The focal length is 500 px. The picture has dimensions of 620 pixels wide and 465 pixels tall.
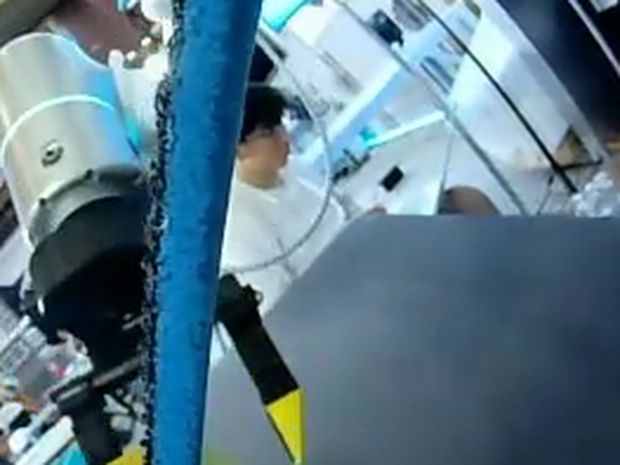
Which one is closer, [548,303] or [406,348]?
[548,303]

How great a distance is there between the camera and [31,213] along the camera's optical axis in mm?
278

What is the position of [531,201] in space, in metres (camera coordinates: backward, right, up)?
(-1.935, 0.935, 0.131)

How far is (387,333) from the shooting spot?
0.585 metres

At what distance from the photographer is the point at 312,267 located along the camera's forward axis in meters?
1.038

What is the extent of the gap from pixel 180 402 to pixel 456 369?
41.8cm

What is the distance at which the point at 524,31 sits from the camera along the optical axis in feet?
5.449

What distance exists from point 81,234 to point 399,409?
0.344 m

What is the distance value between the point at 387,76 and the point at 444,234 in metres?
1.803

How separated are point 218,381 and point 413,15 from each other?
324.7 centimetres

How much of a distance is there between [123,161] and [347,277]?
1.900ft

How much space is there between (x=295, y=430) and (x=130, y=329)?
108 millimetres

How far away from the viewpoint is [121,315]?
253 millimetres

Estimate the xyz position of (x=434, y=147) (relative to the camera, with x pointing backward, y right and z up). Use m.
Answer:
(-3.633, 0.955, 0.623)

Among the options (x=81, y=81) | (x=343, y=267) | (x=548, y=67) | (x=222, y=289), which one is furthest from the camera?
(x=548, y=67)

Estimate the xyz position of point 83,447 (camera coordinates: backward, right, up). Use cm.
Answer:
(-24.1, -12.2, -12.2)

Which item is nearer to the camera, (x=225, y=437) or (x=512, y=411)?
(x=512, y=411)

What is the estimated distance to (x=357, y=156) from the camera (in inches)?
176.92

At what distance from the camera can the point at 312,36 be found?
443.1 centimetres

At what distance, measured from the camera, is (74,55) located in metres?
0.351

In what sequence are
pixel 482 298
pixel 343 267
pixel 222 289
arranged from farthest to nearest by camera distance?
1. pixel 343 267
2. pixel 482 298
3. pixel 222 289

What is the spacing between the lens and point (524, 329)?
1.315ft

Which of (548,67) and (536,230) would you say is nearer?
(536,230)
